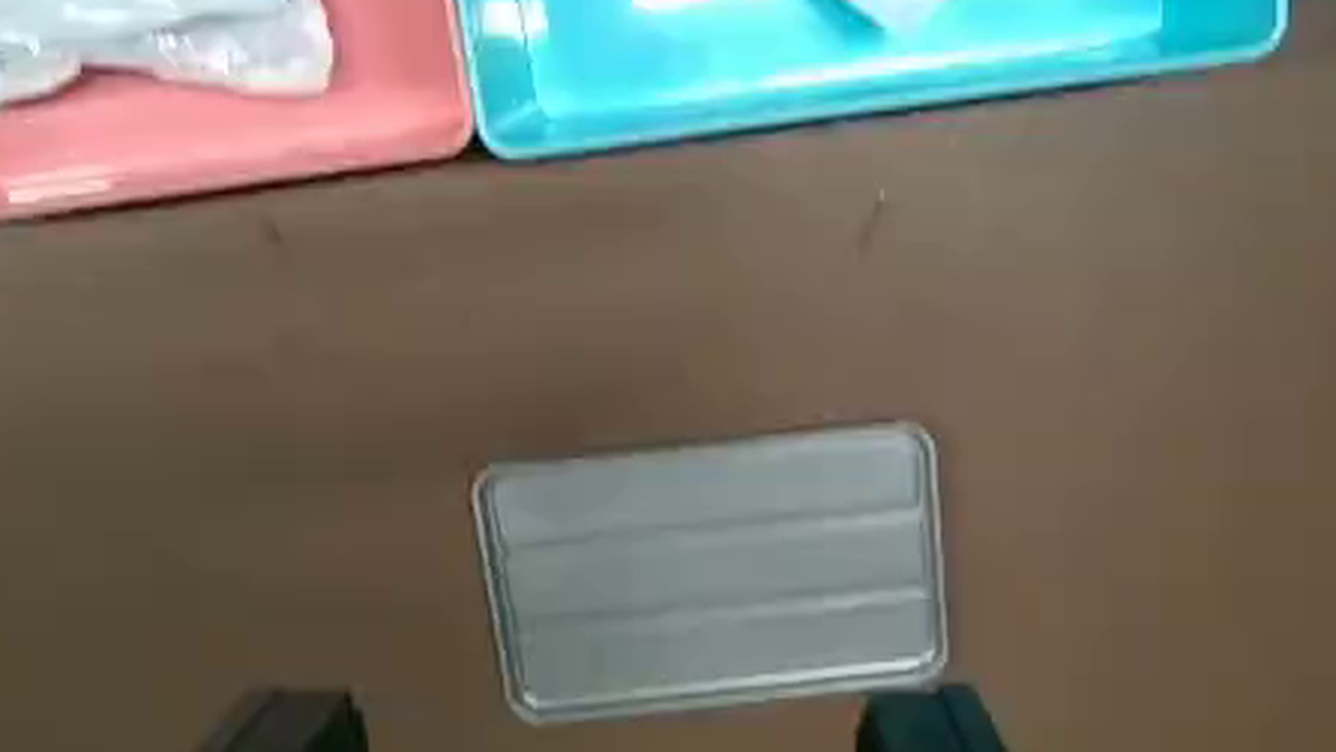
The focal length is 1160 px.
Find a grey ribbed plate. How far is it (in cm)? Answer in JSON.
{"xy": [711, 564], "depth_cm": 60.8}
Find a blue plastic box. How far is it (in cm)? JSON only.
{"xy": [1190, 40], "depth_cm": 50.8}
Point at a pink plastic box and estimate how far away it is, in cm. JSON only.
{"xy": [115, 193], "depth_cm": 48.9}
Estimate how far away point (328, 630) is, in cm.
62.1
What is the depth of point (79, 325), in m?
0.585
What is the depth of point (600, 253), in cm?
57.4
